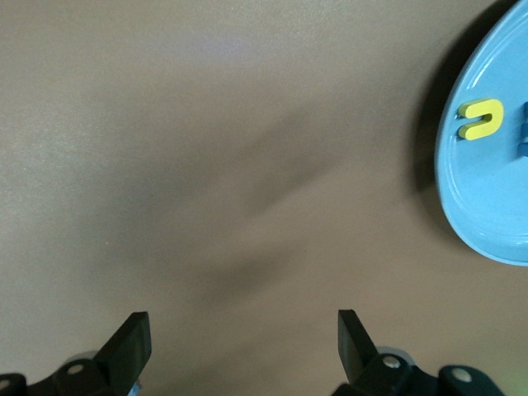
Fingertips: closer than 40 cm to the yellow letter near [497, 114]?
Yes.
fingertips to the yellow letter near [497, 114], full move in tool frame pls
You'd move 15.7 cm right, 10.8 cm up and 4.6 cm forward.
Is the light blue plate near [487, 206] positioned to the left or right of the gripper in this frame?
From what I can see, right.
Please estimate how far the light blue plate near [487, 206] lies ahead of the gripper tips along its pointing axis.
Estimated 7.3 cm.
